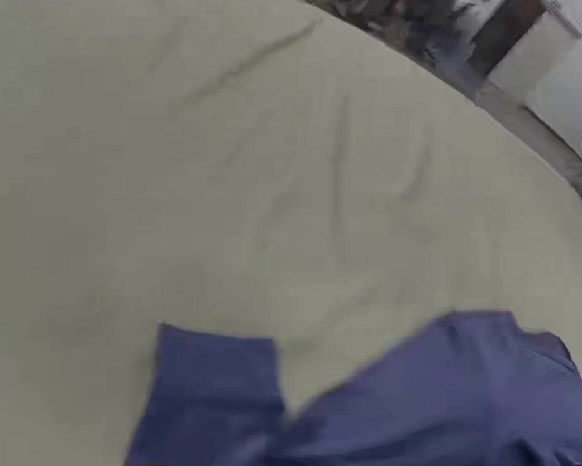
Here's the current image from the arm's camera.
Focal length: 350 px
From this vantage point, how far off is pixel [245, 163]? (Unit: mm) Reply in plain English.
From the lens, pixel [245, 163] is about 412 mm away.
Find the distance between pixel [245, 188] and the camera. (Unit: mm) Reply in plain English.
Pixel [245, 188] is at a depth of 384 mm.
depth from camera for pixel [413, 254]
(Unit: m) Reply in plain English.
From the viewpoint of this photo, pixel [413, 254] is 0.418 m away.
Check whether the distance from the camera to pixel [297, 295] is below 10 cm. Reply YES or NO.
NO
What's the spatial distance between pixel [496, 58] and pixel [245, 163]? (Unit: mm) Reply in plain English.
The 3D distance between pixel [496, 58] and pixel [245, 163] comes to 7443 mm.
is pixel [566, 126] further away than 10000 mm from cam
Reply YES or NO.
NO
